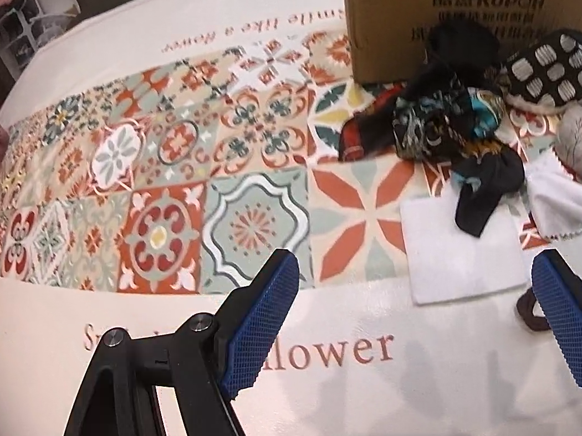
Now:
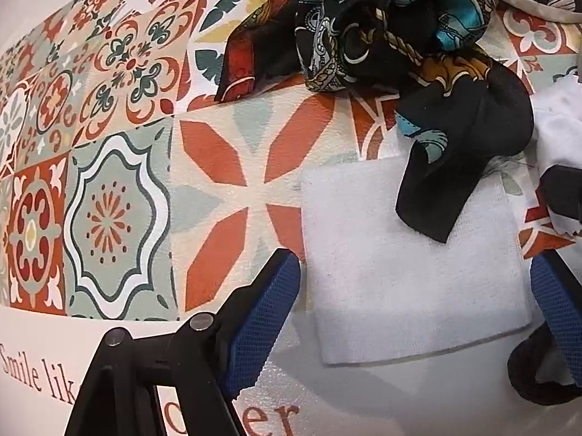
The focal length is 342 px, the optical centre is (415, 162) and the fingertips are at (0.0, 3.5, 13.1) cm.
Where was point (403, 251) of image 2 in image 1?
[458, 243]
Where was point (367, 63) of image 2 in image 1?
[439, 145]
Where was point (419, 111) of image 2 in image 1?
[464, 170]
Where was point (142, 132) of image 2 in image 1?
[281, 174]
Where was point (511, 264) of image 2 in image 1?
[515, 252]
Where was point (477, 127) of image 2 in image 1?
[495, 179]
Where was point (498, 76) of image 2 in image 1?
[506, 152]
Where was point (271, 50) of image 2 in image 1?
[372, 132]
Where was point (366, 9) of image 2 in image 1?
[438, 115]
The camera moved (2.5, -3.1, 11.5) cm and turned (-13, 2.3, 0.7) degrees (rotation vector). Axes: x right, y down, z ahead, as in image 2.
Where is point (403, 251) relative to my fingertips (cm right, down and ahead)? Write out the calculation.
Match in image 1: (458, 243)
Lens distortion: small
With the camera's turn undone = (458, 243) rotated by (13, -2.3, -0.7) degrees = (444, 163)
Parallax in y = 163 - 251 = -88 px
Pixels from centre = 163 - 162 = 1 px
Depth = (focal length * move down - pixels from centre * move ahead) / parallax = (342 * (-3.1) - 1 * 11.5) / (-88) = (-1060.2 - 11.5) / (-88) = -1071.7 / (-88) = 12.2 cm
Right of the camera = (x - centre x) * depth / focal length = (403 - 415) * 12.2 / 342 = -0.4 cm
Down from the camera = (y - centre y) * depth / focal length = (251 - 162) * 12.2 / 342 = 3.2 cm
From the fingertips = (right, down, depth) - fingertips = (-0.4, 3.2, 12.2) - (0.0, 3.5, 13.1) = (-0.4, -0.3, -0.9) cm
Would closing now pinch that exact spot? yes
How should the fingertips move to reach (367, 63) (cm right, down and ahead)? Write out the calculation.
Match in image 1: (439, 145)
Lens distortion: small
With the camera's turn undone = (439, 145) rotated by (13, -2.3, -0.7) degrees = (425, 65)
Parallax in x = 425 - 367 = 58 px
Pixels from centre = 425 - 415 = 10 px
Depth = (focal length * move right - pixels from centre * move ahead) / parallax = (342 * 2.5 - 10 * 11.5) / 58 = (855 - 115) / 58 = 740 / 58 = 12.8 cm
Right of the camera = (x - centre x) * depth / focal length = (367 - 415) * 12.8 / 342 = -1.8 cm
Down from the camera = (y - centre y) * depth / focal length = (63 - 162) * 12.8 / 342 = -3.7 cm
From the fingertips = (right, down, depth) - fingertips = (-1.8, -3.7, 12.8) - (0.0, 3.5, 13.1) = (-1.8, -7.2, -0.3) cm
Would closing now pinch that exact spot? no
